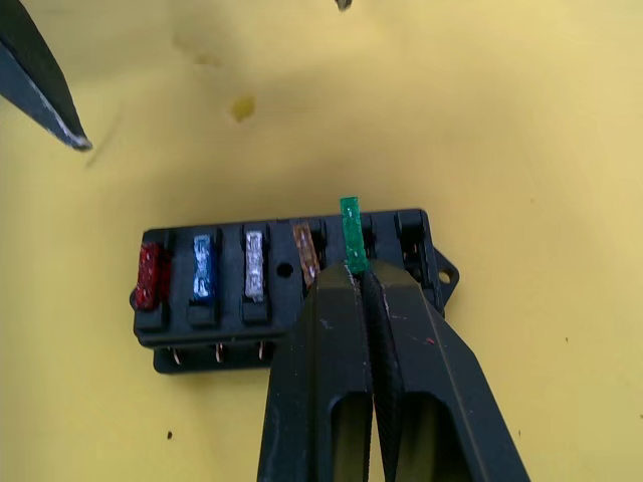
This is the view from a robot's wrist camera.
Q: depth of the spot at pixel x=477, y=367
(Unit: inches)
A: 2.5 in
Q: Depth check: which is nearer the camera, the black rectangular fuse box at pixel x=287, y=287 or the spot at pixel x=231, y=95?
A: the black rectangular fuse box at pixel x=287, y=287
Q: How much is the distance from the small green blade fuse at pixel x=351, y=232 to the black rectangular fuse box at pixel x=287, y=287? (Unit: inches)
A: 1.1 in
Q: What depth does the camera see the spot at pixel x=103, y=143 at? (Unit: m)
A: 0.164 m
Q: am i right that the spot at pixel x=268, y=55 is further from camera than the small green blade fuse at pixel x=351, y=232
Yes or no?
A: yes
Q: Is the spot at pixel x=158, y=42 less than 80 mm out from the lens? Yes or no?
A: no
